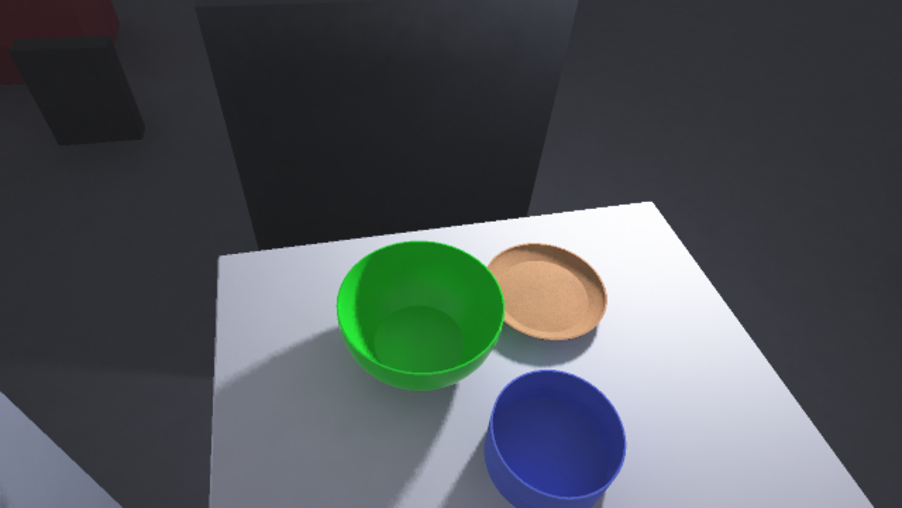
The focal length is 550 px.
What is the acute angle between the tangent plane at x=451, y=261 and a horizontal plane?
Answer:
82°
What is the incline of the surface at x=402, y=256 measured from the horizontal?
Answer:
83°
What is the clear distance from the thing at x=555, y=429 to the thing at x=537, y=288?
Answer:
2.2 in
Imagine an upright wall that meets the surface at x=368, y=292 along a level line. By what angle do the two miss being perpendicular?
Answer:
62°
